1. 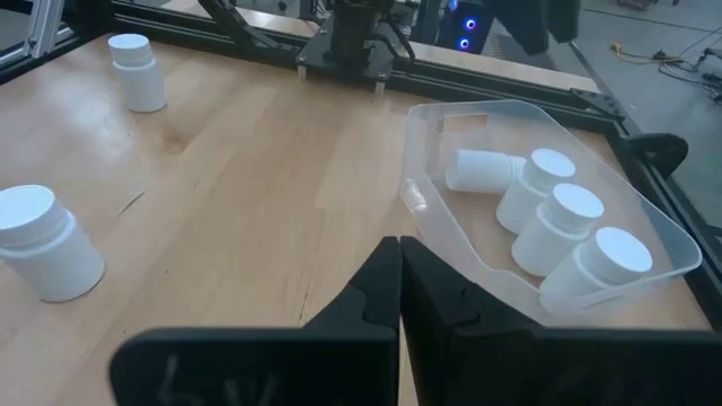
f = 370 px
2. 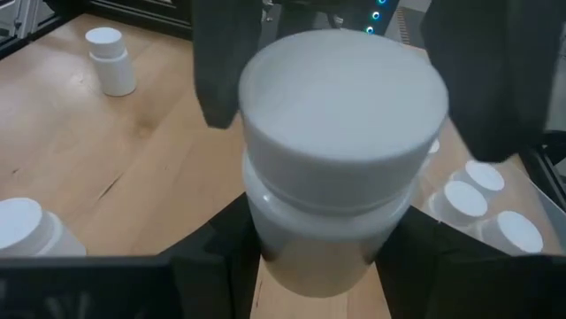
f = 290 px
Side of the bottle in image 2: left.
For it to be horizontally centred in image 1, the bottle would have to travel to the right.
